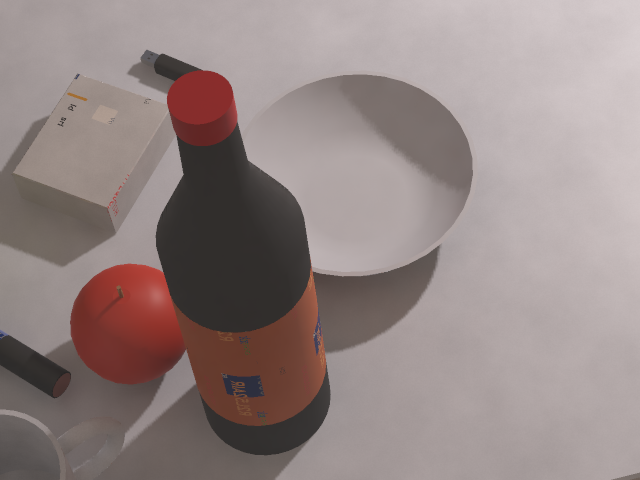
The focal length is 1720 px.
Prompt: Tell me the distance between the spot at (519, 199) and the bottle at (240, 280). A rough figure will do. Say it as you would aloud.
Response: Twelve inches

Prompt: For the box at (95, 153) and the bottle at (240, 280), whose distance to the camera is larger?
Response: The box

Prompt: Report the point-to-point distance between the box at (95, 153) and the plug at (167, 65). A rough figure will do. Say it as you would aloud.
Response: Four inches

